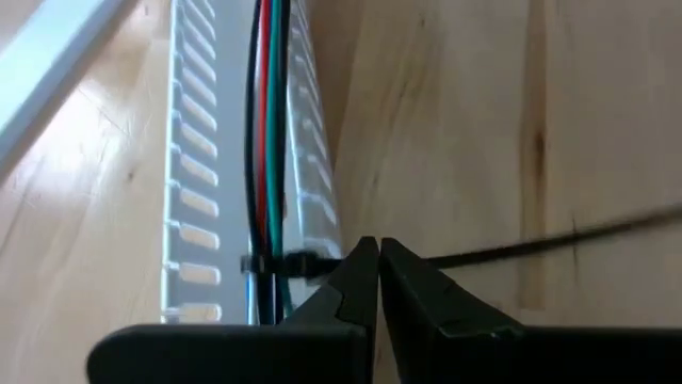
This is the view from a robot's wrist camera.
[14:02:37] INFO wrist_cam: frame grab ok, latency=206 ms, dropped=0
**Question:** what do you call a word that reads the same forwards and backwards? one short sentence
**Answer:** It's called a palindrome.

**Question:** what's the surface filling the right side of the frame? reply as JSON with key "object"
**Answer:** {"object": "wooden tabletop"}

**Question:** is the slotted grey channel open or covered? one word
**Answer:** Open

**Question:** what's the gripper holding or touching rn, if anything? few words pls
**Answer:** a black zip tie

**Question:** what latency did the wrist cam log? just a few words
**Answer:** 206 ms

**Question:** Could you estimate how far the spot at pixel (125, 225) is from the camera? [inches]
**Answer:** 6.7 in

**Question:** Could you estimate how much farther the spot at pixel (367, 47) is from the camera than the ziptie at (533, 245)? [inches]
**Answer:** 1.8 in

